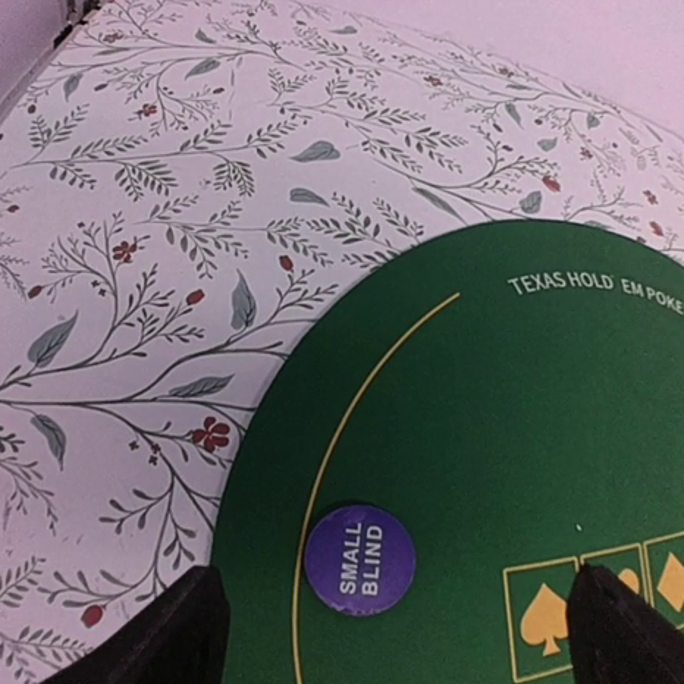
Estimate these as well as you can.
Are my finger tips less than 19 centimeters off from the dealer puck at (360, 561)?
Yes

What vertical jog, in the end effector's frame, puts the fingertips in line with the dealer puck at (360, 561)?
7.6 centimeters down

